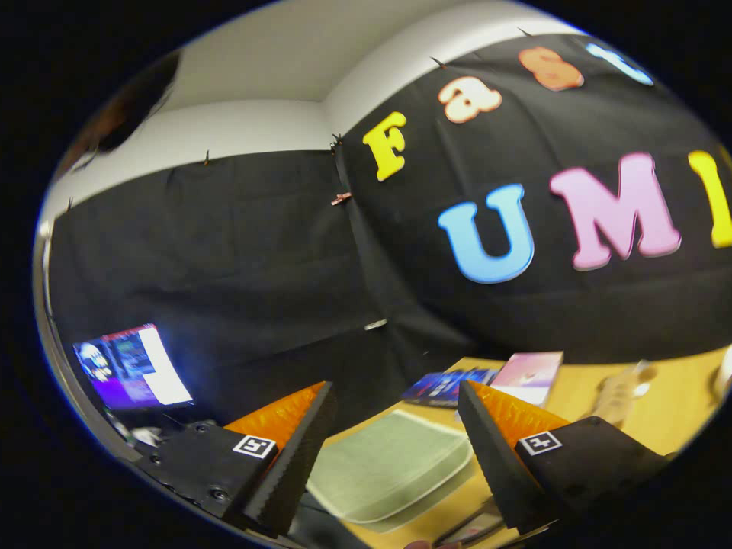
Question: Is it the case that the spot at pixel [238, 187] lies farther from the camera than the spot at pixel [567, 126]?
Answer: Yes

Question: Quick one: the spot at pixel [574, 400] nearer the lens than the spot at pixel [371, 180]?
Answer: Yes

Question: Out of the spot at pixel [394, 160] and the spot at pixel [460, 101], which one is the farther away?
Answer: Between the spot at pixel [394, 160] and the spot at pixel [460, 101], the greater distance from the camera belongs to the spot at pixel [394, 160].

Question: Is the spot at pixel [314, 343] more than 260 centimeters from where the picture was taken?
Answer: No

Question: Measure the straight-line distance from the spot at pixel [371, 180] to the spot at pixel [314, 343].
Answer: The spot at pixel [371, 180] and the spot at pixel [314, 343] are 93.9 centimeters apart.

